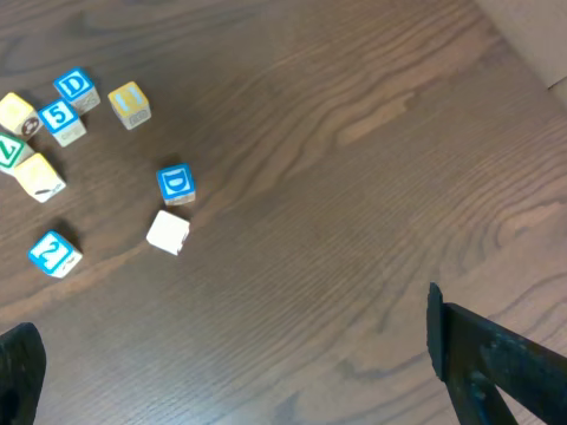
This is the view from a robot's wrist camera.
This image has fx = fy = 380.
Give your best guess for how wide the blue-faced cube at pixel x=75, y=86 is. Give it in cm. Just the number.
3.2
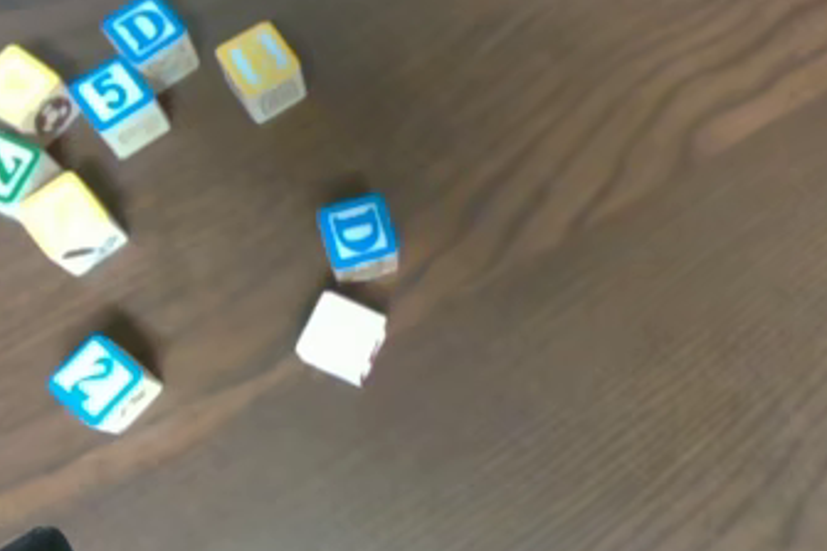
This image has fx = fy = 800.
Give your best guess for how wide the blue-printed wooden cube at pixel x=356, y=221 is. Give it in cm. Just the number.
3.0
